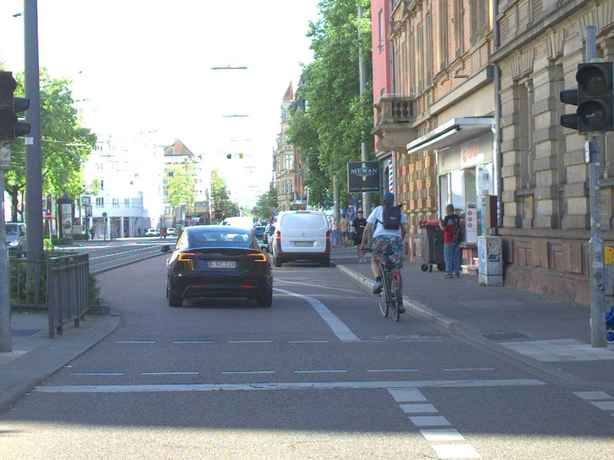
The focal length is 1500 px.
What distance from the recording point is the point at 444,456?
9143mm

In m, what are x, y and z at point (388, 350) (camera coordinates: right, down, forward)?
(0.92, 1.35, 16.89)

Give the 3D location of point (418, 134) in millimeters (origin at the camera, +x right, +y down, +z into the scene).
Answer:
(3538, -3030, 47764)

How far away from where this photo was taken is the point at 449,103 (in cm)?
4113

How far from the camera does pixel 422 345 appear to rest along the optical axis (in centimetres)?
1742

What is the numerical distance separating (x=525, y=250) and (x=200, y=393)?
61.0ft

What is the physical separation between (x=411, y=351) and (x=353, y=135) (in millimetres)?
54611

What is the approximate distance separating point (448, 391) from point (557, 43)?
610 inches

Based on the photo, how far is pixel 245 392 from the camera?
1248 cm

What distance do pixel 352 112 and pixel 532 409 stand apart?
196ft

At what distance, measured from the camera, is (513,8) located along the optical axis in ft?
103

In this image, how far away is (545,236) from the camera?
28.1 meters

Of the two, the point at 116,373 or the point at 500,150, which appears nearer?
the point at 116,373

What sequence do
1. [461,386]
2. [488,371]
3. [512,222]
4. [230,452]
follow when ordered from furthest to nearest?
[512,222] → [488,371] → [461,386] → [230,452]

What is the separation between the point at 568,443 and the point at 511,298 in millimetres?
15815

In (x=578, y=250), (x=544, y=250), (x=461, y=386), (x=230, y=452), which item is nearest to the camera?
(x=230, y=452)

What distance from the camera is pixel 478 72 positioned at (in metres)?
36.2

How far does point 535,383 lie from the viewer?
42.2ft

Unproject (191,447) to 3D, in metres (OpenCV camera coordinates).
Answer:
(-0.74, 1.38, 9.54)

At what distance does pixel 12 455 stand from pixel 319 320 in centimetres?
1298

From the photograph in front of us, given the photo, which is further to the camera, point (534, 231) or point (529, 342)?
point (534, 231)

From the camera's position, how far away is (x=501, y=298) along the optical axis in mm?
25513

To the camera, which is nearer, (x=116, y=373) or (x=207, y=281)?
(x=116, y=373)
